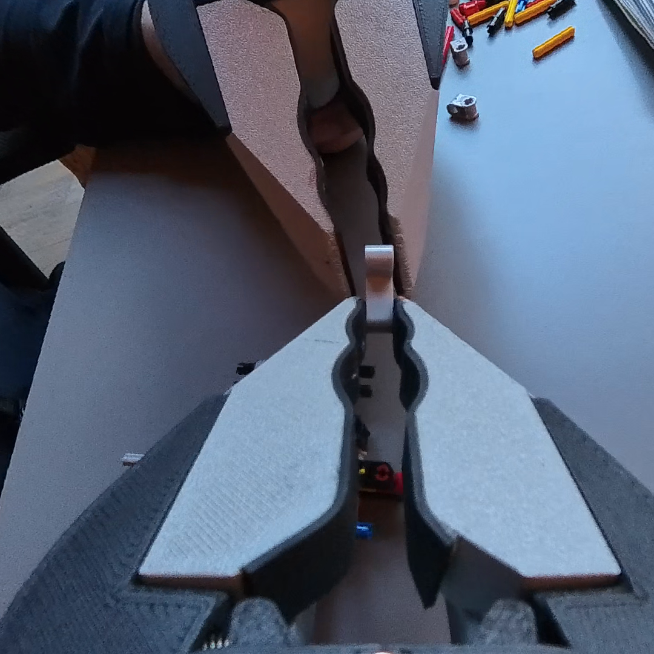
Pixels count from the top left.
Query: i need the depth for the spot at (134, 62)
Result: 27.5 centimeters.
Query: For the spot at (416, 494) and the spot at (599, 224), whose distance to the camera is larger?
Result: The spot at (599, 224).
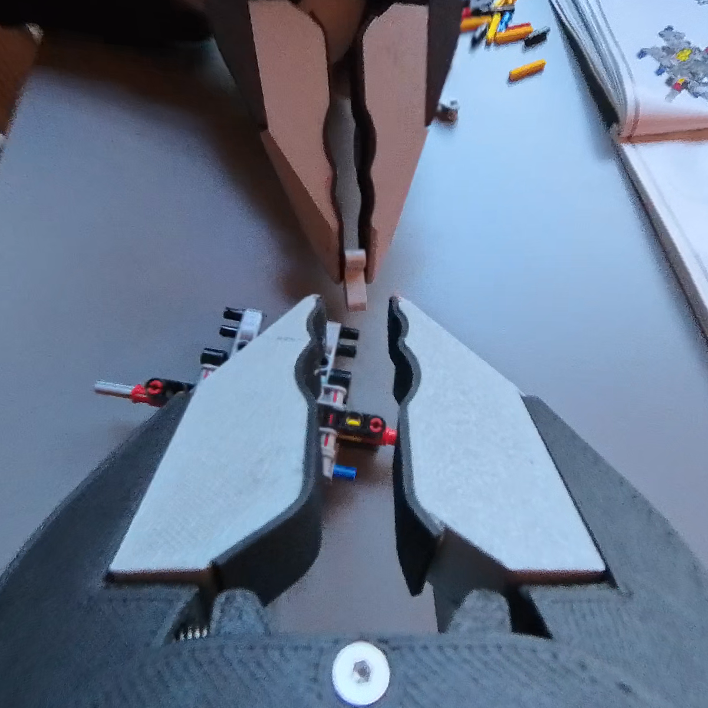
Query: i need the depth for the spot at (362, 92)
Result: 17.4 centimeters.
Query: For the spot at (466, 309) and the spot at (249, 42), whose distance to the camera is larger?
Result: The spot at (466, 309).
